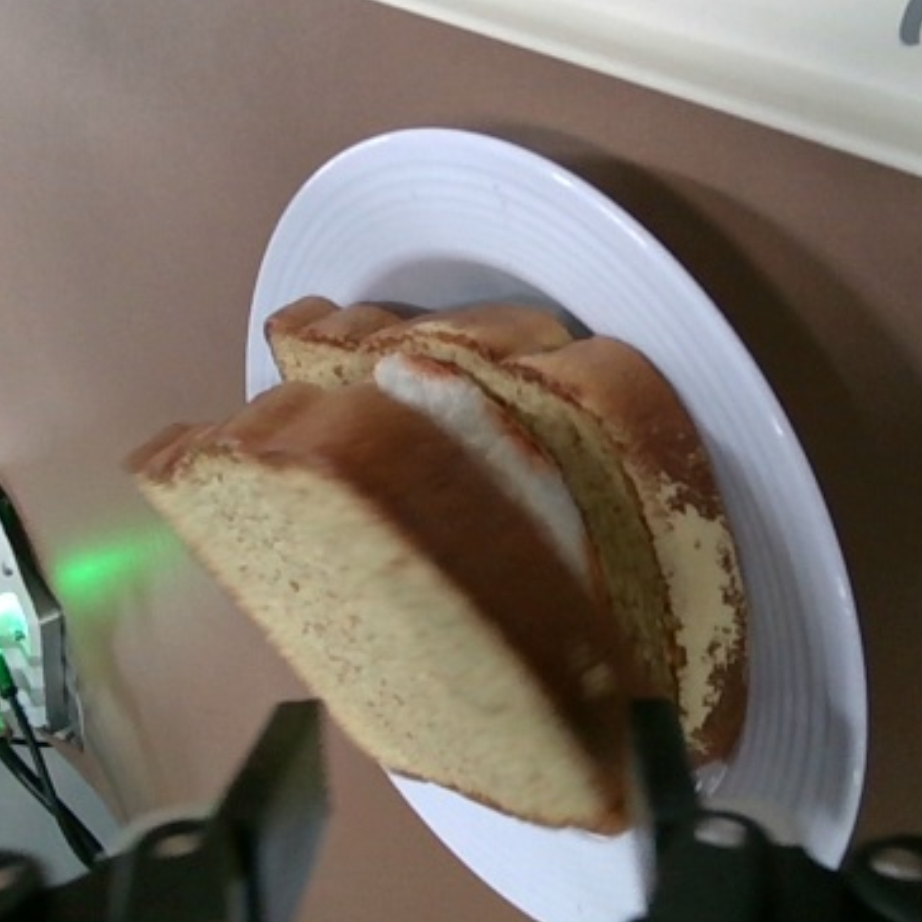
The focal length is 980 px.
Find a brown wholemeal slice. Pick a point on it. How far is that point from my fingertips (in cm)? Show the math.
Where the fingertips would meet: at (472, 743), depth ~ 16.4 cm
Brown wholemeal slice: at (411, 591), depth ~ 17.9 cm
Ahead = object depth - fingertip depth = 17.9 - 16.4 = 1.5 cm
Right of the fingertips ~ -1.2 cm
Down from the fingertips ~ -2.2 cm
Total distance = sqrt(ahead**2 + right**2 + down**2) = sqrt(1.5**2 + (-1.2)**2 + (-2.2)**2) = 2.9 cm
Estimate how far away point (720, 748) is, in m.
0.204
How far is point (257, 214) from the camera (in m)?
0.354
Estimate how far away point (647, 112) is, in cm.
21.7
